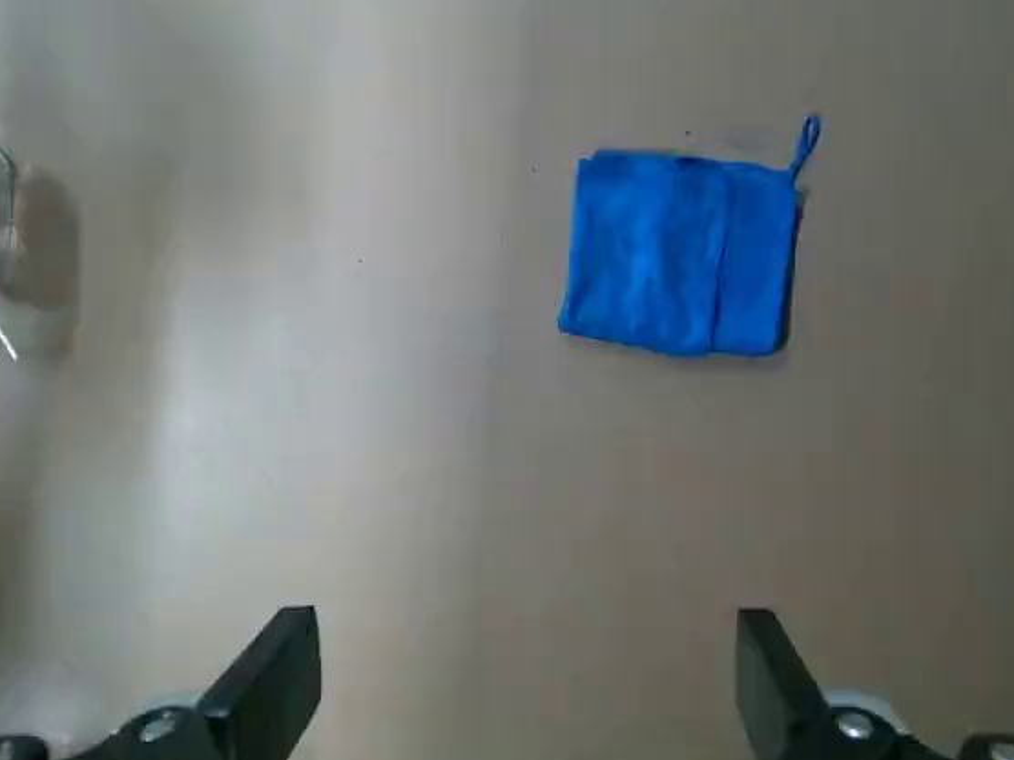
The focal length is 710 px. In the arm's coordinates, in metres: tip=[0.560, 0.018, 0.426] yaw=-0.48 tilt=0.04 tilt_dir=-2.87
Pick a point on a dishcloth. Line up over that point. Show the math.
Dishcloth: at (682, 256)
Where the gripper would land: (577, 360)
Error right in the picture ~ 0.083 m
Error up in the picture ~ 0.083 m
Picture right, in the arm's axes = (cos(yaw), sin(yaw)) = (cos(-0.48), sin(-0.48)) = (0.887, -0.462)
Picture up, in the arm's axes = (-sin(yaw), cos(yaw)) = (0.462, 0.887)
Move = error right * picture right + error up * picture up = 0.083 * (0.887, -0.462) + 0.083 * (0.462, 0.887) = (0.112, 0.035) m
New position = tip + move = (0.560, 0.018) + (0.112, 0.035) = (0.672, 0.053) m
Length of the move = sqrt(0.112**2 + 0.035**2) = 0.117 m
Lined up to begin with (within 0.02 m)? 0.117 >= 0.02, so no
